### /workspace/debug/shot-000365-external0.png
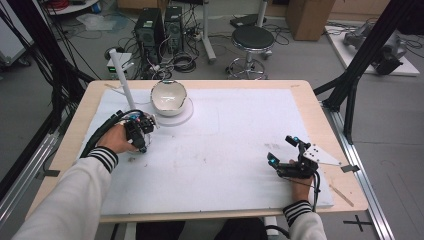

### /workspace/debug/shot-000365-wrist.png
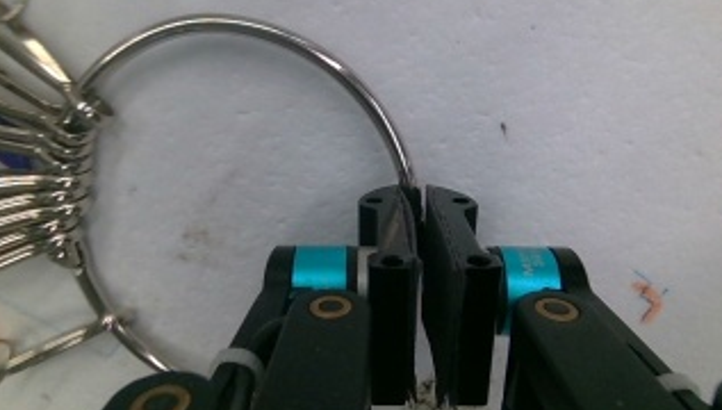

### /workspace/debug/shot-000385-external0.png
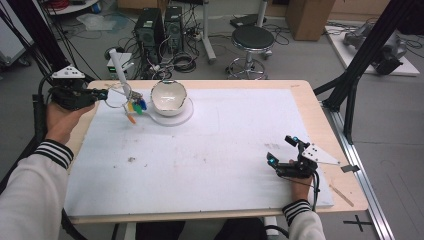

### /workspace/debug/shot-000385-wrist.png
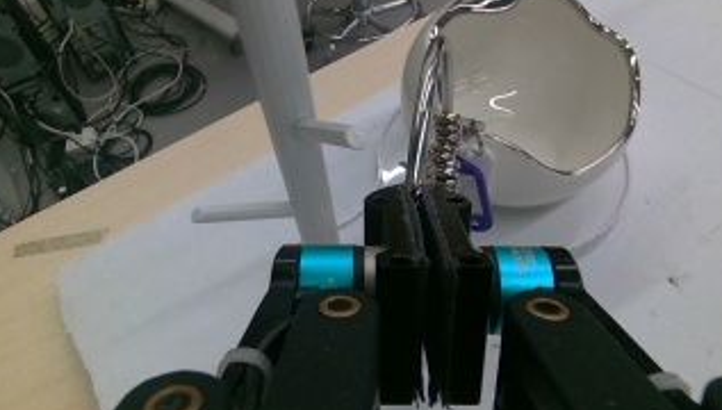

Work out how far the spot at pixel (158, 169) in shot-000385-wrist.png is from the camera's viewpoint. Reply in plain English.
I'd say 39.3 cm.

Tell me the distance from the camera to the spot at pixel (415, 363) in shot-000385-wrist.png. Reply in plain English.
The depth is 8.2 cm.

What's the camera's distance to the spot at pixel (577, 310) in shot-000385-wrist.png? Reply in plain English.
Roughly 7.0 cm.

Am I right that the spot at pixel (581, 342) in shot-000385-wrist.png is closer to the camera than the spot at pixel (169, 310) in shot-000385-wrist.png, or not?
Yes

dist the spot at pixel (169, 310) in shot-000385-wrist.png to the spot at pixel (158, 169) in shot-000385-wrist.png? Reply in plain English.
Around 14.0 cm, point to point.

